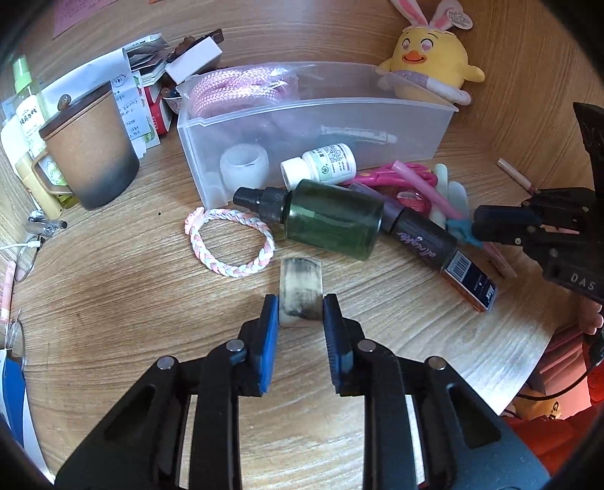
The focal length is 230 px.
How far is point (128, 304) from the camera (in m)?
0.12
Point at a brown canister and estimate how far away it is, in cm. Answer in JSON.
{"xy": [112, 164], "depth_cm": 15.9}
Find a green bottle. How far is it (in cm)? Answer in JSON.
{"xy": [334, 218], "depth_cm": 12.5}
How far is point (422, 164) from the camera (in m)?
0.23
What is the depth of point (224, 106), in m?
0.11
